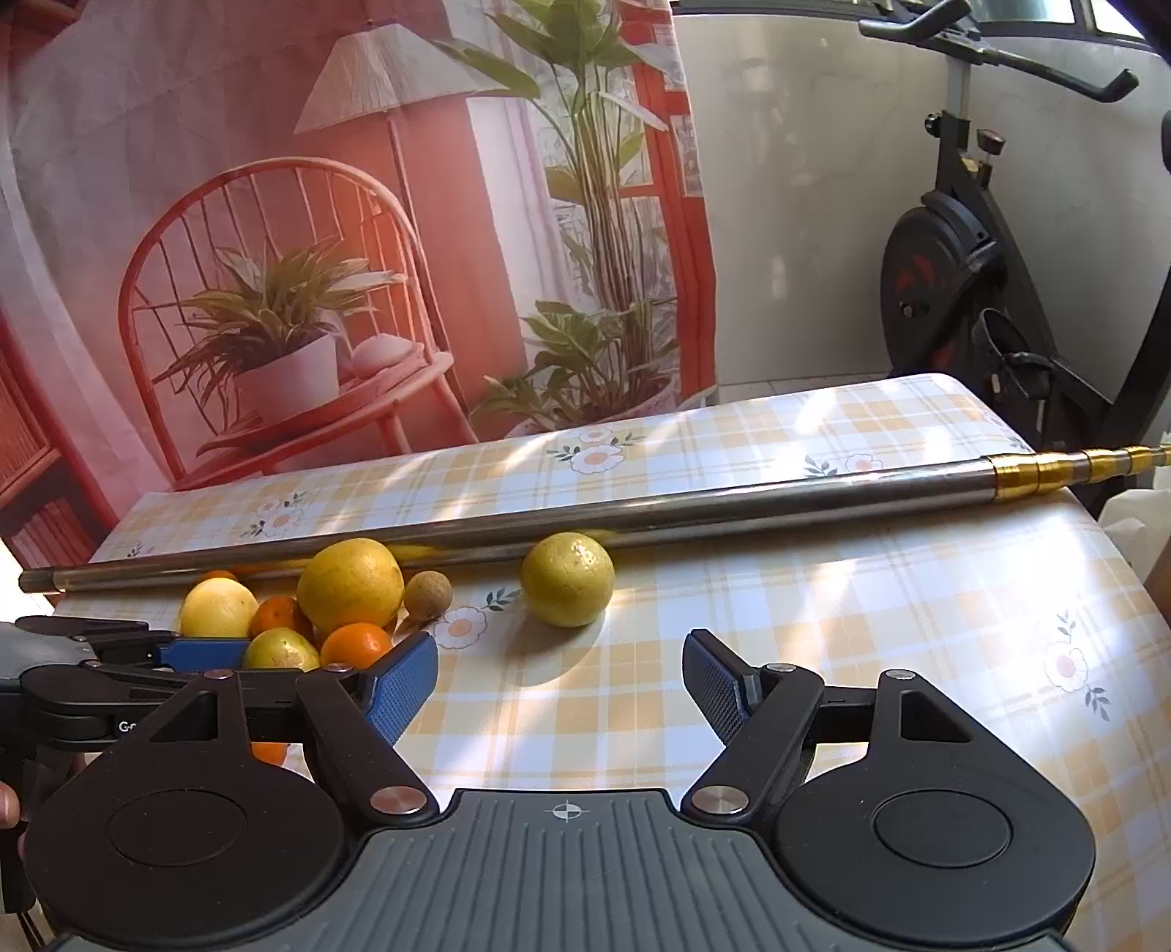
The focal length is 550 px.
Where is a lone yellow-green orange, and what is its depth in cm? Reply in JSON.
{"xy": [568, 579], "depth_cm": 25.7}
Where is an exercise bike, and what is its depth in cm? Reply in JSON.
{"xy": [989, 257], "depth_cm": 63.0}
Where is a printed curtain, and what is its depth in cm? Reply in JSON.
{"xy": [330, 220], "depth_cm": 55.4}
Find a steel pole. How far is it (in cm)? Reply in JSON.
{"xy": [586, 513], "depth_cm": 30.3}
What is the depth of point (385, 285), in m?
0.64
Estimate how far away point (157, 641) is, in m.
0.22
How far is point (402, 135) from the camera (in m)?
0.54
